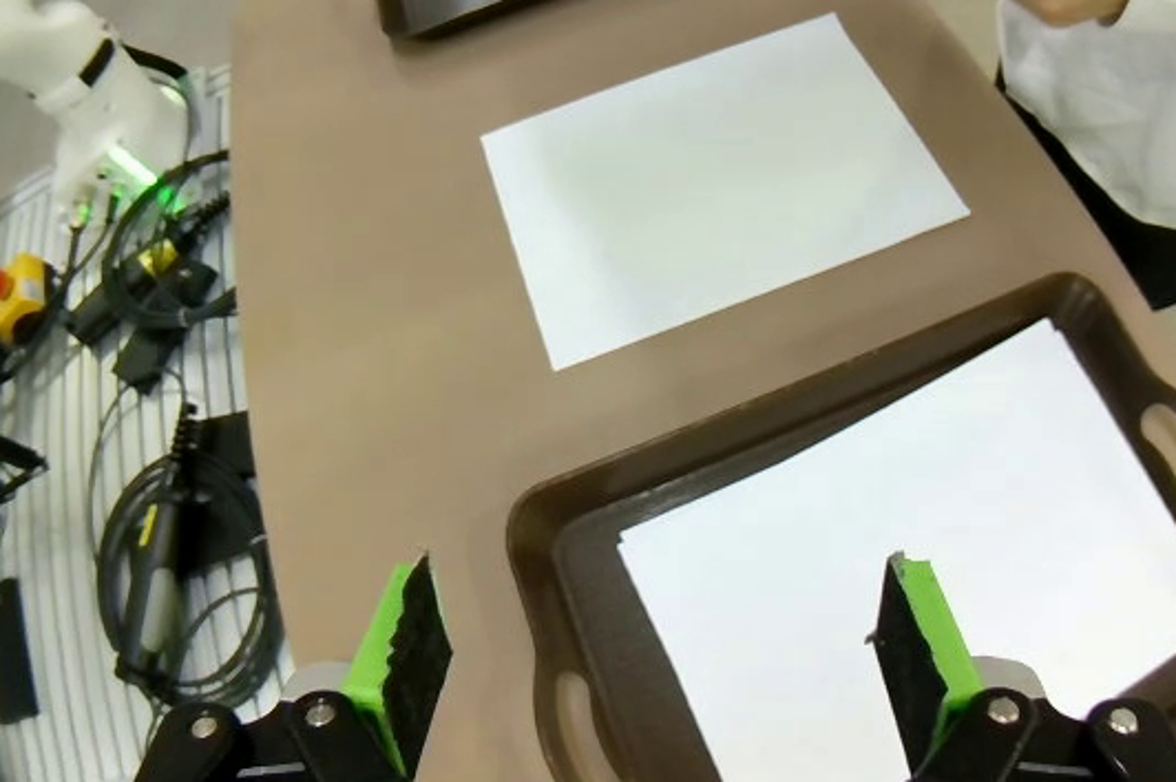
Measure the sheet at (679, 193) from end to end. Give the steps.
Actual size ≈ 29.4 cm
Opposite edges: (518, 253), (899, 113)
Size in the image = √((899 - 518)² + (253 - 113)²) = 406 px
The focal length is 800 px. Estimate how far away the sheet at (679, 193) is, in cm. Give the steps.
Distance from the camera = focal length · actual size / size in the image = 800 · 29.4 / 406 = 57.9 cm
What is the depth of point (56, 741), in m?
0.549
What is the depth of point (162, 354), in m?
0.710
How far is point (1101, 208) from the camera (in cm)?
67.3
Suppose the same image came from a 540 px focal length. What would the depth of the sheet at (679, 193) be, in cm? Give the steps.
Distance from the camera = focal length · actual size / size in the image = 540 · 29.4 / 406 = 39.1 cm
